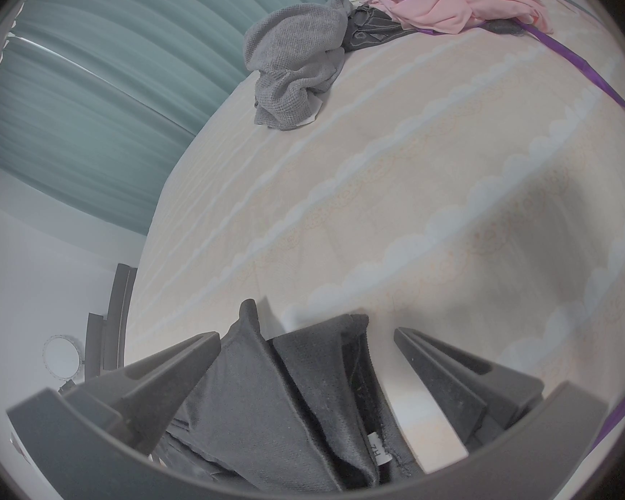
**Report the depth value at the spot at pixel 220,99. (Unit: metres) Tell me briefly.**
About 0.994 m from the camera.

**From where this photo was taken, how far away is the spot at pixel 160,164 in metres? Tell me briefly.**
1.272 m, roughly.

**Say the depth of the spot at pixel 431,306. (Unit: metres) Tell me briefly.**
The camera is 0.082 m from the spot at pixel 431,306.

